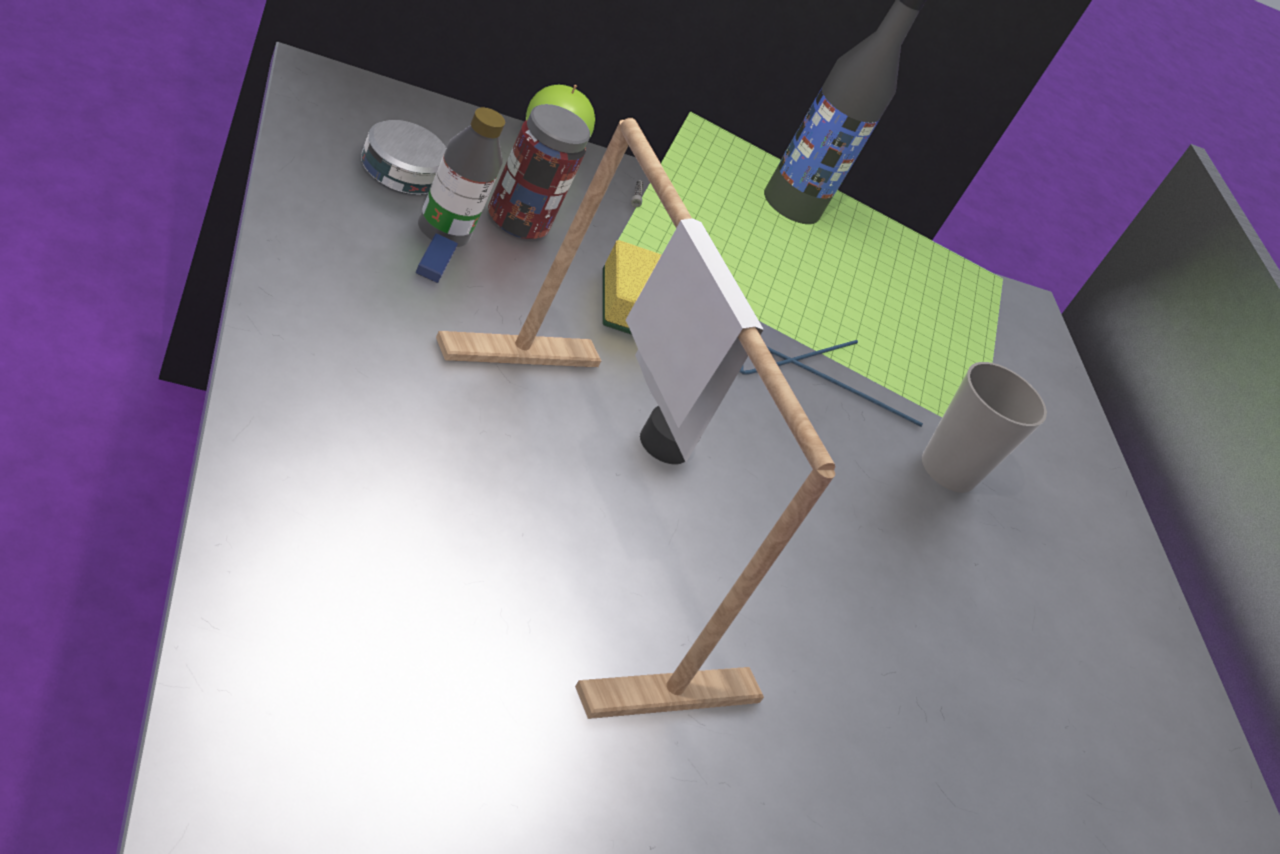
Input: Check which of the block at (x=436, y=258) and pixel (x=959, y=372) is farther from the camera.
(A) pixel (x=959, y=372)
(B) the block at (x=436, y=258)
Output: A
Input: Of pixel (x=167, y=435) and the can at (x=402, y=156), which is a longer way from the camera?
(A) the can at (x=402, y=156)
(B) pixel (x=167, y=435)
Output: B
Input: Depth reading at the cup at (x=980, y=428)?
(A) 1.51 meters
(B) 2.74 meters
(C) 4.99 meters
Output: A
